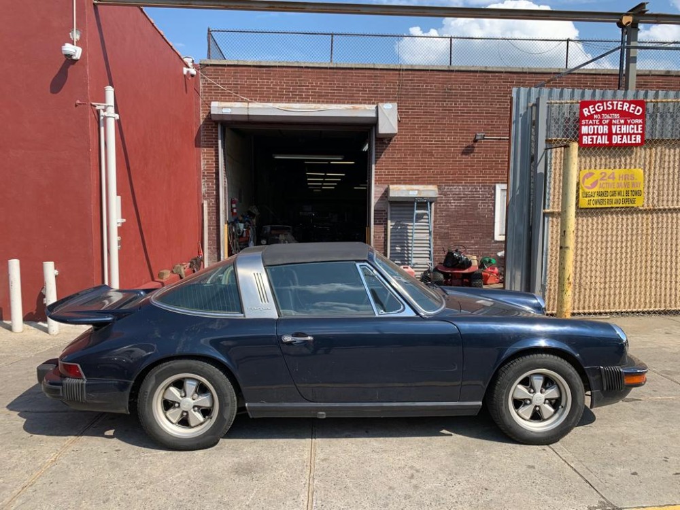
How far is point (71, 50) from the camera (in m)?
6.514
